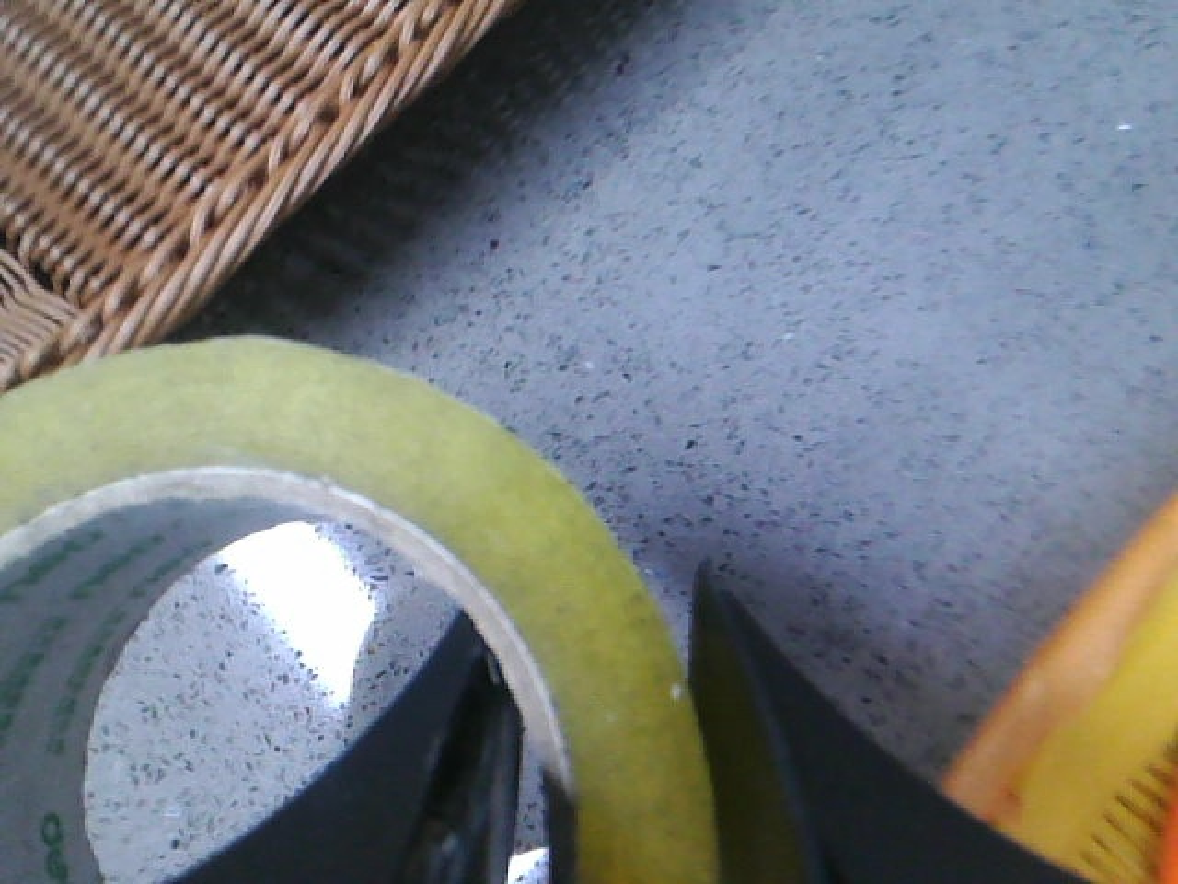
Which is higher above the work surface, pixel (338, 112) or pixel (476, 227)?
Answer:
Pixel (338, 112)
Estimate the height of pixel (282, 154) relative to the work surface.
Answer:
2.5 inches
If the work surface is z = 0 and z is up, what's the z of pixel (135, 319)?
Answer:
2.6 inches
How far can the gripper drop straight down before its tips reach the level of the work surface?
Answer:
5.0 inches
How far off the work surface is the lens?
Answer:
9.7 inches
